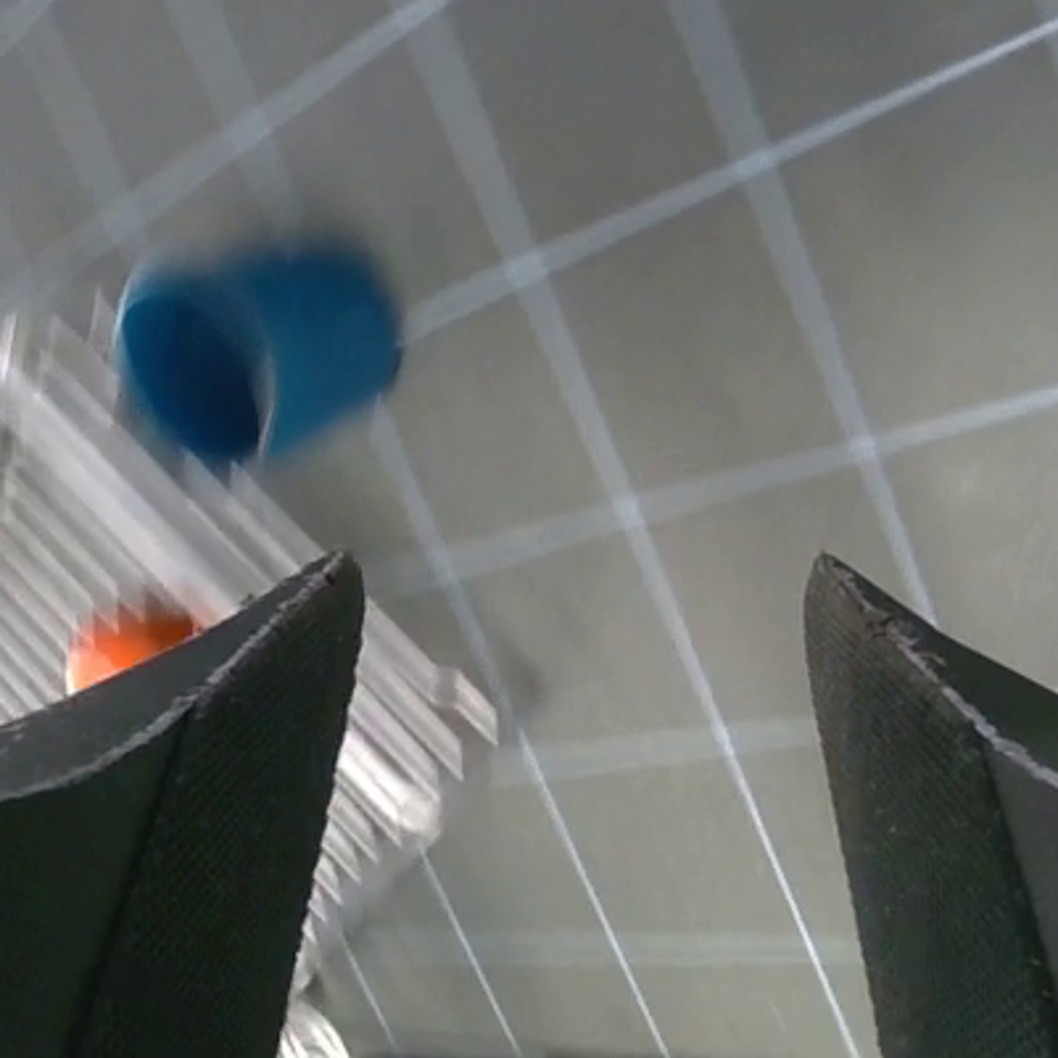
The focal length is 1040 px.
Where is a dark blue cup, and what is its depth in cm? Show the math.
Position in the image: (299, 339)
Edges: (125, 375), (396, 334)
Span in the image = sqrt((396 - 125)^2 + (375 - 334)^2) = 274 px
Real span ≈ 11.3 cm
Distance = focal length * real span / span in the image = 1040 * 11.3 / 274 = 42.9 cm
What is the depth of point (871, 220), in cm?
34.6
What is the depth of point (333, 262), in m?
0.452
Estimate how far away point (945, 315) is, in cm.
34.5
